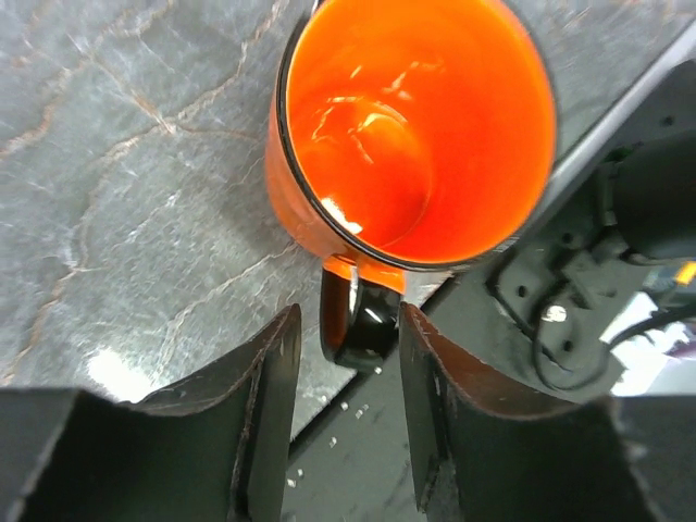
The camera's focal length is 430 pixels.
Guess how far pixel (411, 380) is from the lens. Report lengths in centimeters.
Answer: Maybe 11.7 centimeters.
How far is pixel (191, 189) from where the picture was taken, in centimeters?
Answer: Estimated at 18.2 centimeters.
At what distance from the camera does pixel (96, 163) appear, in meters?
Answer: Approximately 0.172 meters.
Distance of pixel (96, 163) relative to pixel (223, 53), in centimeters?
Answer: Around 7.2 centimeters, point to point.
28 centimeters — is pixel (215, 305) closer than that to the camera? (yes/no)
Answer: Yes
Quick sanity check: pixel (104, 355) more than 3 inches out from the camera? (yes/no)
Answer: Yes
